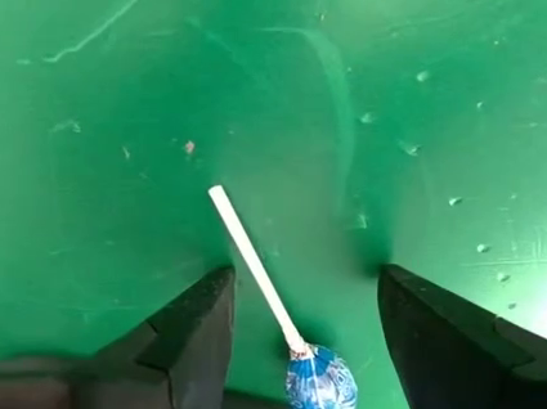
The in-plane displacement between the gripper axis and the blue-wrapped lollipop @ <323, 387> amounts to 6 mm right and 25 mm down.
Centering the tool tip on the white stick @ <251, 259> calls for a sideways translation of 13 mm left.
